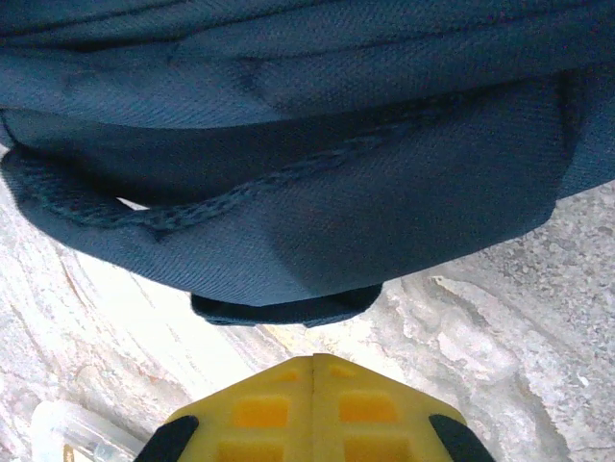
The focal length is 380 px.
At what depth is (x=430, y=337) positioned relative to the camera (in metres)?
0.125

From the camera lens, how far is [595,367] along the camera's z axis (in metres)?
0.108

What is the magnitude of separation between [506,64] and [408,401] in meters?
0.063

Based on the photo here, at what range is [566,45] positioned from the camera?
0.217 ft

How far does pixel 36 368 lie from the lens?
0.727ft

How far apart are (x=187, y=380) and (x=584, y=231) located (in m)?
0.167

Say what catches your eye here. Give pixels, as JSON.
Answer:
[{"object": "fabric", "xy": [336, 144]}]

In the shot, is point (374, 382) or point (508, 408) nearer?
point (374, 382)

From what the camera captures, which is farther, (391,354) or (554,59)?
(391,354)

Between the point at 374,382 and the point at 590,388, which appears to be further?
the point at 590,388

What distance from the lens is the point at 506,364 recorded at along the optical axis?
118 millimetres

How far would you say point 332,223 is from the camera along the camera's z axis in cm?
7.4

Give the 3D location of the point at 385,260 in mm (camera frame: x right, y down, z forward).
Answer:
(16, 6, 77)

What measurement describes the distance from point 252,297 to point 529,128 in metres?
0.065

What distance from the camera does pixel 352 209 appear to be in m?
0.074

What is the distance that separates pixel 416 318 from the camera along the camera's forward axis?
0.412 ft

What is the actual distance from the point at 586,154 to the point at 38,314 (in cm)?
25.5

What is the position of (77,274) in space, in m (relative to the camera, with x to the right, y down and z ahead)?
(-0.117, 0.022, 0.188)
